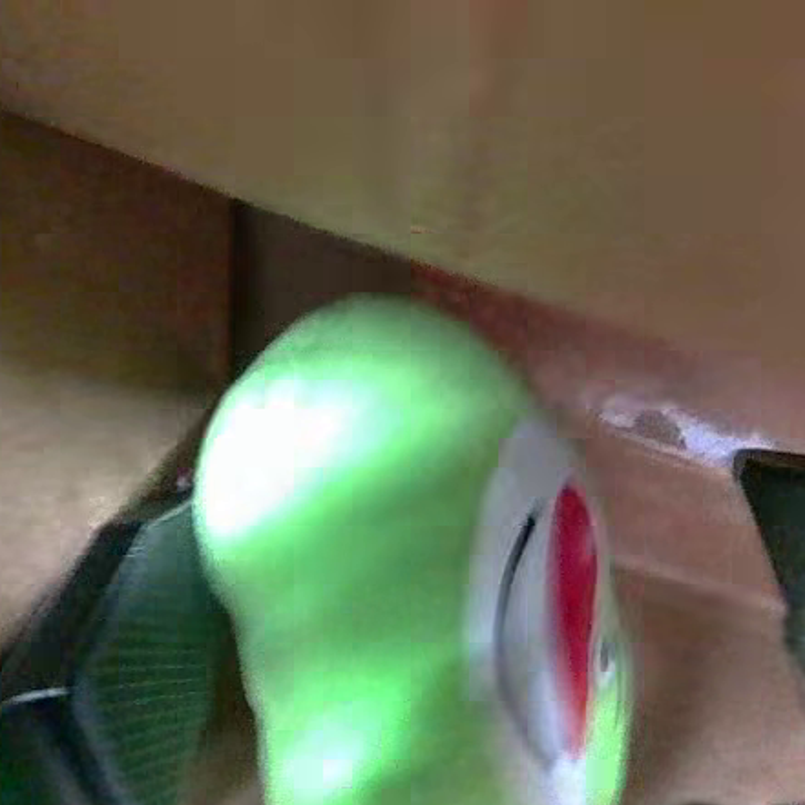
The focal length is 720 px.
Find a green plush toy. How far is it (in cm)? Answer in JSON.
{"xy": [400, 528], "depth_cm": 7.4}
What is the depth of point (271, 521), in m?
0.077
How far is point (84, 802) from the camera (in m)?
0.065
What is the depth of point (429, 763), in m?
0.071
